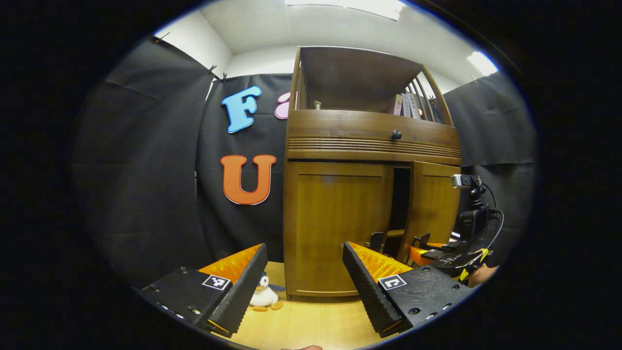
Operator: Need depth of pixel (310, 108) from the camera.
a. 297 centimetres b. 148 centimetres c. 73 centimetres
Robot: c
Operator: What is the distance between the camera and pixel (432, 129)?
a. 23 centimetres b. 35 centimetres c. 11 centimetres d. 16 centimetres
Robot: b
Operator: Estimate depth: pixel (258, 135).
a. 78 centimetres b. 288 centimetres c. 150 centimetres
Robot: a
